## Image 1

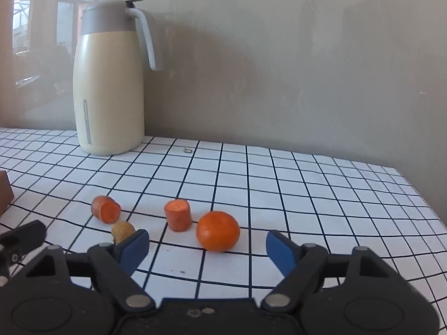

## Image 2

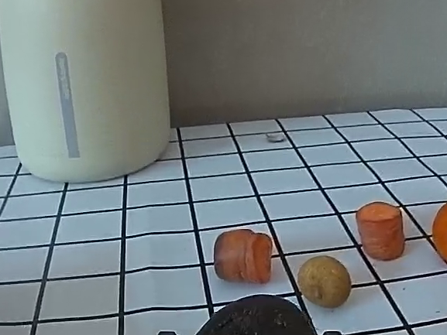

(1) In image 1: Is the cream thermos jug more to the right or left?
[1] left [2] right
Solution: 1
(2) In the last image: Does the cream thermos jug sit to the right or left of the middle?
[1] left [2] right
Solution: 1
